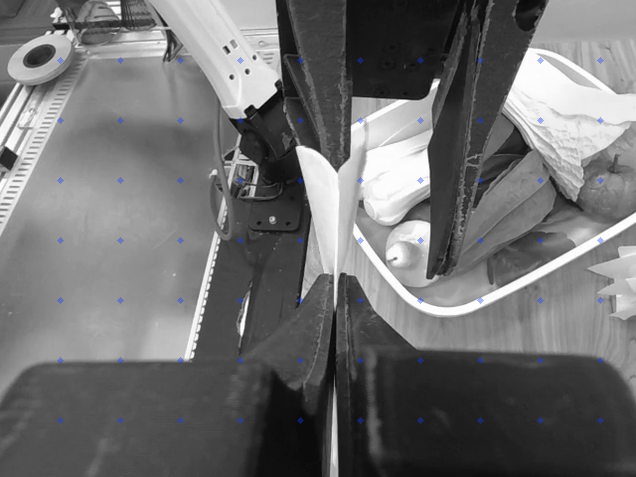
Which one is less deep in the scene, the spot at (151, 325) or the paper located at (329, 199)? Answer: The paper located at (329, 199).
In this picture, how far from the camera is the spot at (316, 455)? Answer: 2.4in.
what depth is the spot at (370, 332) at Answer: 3.7in.
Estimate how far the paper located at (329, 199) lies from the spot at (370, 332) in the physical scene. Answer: 2.1in.
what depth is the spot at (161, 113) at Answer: 28.3in.
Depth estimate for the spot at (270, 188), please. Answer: 23.8in.
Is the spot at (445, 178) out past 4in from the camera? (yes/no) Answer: Yes.
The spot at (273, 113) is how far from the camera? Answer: 19.5in.
